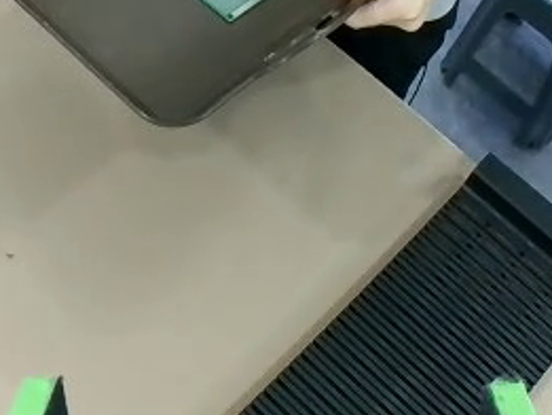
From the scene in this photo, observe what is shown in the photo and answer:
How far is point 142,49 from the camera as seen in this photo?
1.847 feet

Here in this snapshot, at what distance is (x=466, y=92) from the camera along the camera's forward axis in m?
1.864

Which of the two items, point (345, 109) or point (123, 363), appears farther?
point (345, 109)

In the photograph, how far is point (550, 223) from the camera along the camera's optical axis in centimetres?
71.3

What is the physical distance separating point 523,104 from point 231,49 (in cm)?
137.7

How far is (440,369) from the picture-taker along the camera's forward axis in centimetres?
67.0

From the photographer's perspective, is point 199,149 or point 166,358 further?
point 199,149

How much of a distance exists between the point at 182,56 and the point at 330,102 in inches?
10.60

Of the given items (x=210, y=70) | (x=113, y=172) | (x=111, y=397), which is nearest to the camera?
(x=210, y=70)

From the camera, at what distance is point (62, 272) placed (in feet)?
2.317

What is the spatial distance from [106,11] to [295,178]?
0.882ft

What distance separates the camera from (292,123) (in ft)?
2.573

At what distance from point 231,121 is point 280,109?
0.174ft

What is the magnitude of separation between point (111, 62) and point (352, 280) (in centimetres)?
31.2

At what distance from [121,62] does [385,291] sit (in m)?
0.320

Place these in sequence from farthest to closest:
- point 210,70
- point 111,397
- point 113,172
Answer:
point 113,172 > point 111,397 > point 210,70

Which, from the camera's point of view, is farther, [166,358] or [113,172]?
[113,172]

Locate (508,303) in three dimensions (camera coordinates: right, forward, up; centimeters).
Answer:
(22.2, 69.9, -9.2)

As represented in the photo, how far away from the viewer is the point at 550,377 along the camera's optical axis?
682mm

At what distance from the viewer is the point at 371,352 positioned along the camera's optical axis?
0.673m

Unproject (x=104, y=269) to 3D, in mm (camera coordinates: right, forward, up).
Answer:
(-163, 710, -60)

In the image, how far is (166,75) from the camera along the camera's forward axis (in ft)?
1.807

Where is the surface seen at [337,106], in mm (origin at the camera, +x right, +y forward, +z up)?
(65, 795, 106)
